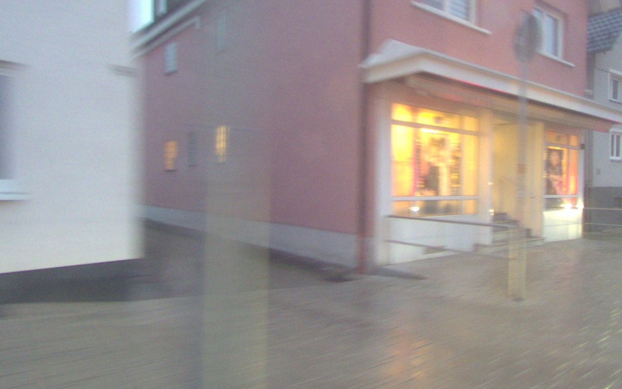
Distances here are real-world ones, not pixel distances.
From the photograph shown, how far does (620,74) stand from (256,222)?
55.9 feet

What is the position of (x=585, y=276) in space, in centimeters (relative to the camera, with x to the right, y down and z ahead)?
(452, 129, 744)

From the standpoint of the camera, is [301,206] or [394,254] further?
[301,206]

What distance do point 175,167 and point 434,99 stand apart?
982 cm

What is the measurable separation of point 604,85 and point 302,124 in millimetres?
14424

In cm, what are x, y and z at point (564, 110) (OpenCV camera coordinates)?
(595, -190, 1063)

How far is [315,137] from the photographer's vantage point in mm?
9565

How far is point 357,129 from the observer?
8.56m

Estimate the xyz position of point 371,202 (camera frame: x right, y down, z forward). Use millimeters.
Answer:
(1097, 142, 8297)

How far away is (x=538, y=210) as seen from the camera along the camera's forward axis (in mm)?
11370

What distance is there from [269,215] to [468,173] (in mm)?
4624

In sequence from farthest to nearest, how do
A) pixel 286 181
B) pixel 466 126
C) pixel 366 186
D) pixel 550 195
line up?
1. pixel 550 195
2. pixel 286 181
3. pixel 466 126
4. pixel 366 186

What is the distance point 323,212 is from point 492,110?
4181 millimetres

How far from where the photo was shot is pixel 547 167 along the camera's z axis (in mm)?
11827

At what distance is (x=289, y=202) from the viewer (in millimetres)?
10351

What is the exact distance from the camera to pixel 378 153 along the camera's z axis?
8.15 m

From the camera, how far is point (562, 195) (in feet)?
40.5

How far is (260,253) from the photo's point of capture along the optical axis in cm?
1051

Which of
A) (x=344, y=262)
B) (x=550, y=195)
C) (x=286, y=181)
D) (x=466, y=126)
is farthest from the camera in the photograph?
(x=550, y=195)

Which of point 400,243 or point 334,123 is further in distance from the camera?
point 334,123

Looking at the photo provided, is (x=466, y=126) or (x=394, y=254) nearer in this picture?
(x=394, y=254)

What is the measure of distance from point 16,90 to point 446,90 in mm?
6282

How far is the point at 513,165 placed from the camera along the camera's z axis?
1178 centimetres
